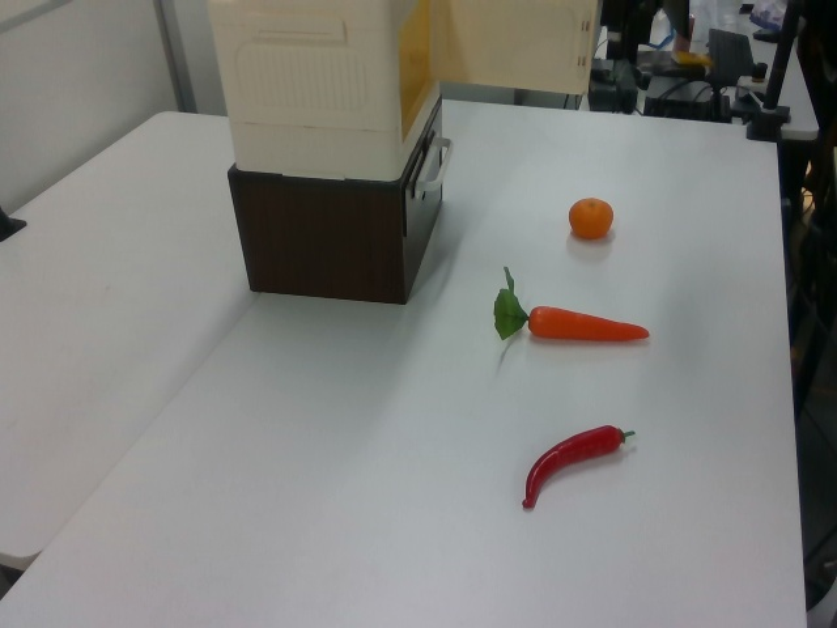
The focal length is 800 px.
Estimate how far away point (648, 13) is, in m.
1.102
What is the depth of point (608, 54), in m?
1.059
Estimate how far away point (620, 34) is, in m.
1.038
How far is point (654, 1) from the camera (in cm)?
107.5
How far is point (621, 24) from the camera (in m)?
1.015
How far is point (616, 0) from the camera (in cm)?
100.4
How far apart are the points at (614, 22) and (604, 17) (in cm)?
1.4
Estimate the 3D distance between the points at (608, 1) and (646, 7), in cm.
12.2
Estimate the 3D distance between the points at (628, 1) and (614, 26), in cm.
4.9
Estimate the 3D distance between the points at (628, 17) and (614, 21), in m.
0.026
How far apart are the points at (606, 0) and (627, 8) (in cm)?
3.6
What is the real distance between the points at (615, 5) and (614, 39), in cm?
4.8
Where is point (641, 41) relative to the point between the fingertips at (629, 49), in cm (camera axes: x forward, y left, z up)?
2.9, -2.4, 2.1
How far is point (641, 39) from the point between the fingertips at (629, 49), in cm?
4.3
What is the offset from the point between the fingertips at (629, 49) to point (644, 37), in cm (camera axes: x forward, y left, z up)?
2.4, -2.7, 2.5
